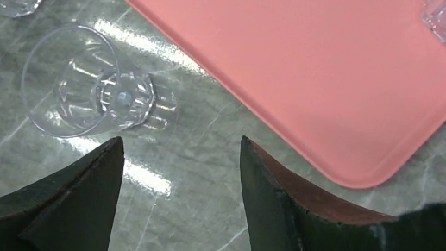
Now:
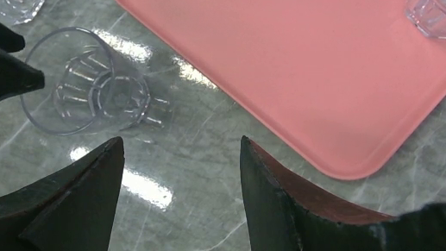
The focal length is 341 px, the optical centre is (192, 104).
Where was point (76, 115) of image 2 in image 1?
[78, 113]
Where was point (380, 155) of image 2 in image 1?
[389, 164]
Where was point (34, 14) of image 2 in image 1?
[35, 6]
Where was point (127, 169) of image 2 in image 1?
[129, 169]
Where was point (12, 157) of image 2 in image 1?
[12, 153]
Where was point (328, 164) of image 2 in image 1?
[336, 171]
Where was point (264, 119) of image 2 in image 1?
[271, 123]
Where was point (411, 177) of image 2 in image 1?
[420, 187]
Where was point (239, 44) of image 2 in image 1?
[248, 44]
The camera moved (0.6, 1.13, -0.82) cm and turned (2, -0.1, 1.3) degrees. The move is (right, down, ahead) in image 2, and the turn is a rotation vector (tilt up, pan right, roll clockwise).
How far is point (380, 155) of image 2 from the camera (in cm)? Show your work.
Match in image 1: (389, 164)
Lens distortion: small
Corrected for the turn = (389, 164) rotated by (-2, 0.1, -1.3) degrees = (393, 172)
Shift in y = 172 - 155 = 17 px
Pixels from centre = 172 - 104 = 68 px
Depth = (focal length * move down - pixels from centre * move ahead) / shift = (341 * 1.13 - 68 * (-0.82)) / 17 = (385.33 - (-55.76)) / 17 = 441.09 / 17 = 25.9 cm
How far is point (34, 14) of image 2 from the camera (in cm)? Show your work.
Match in image 1: (35, 6)
Lens distortion: small
Corrected for the turn = (35, 6) rotated by (-2, 0.1, -1.3) degrees = (35, 22)
Shift in y = 22 - 14 = 8 px, too small to triangulate
Estimated depth: about 38.4 cm
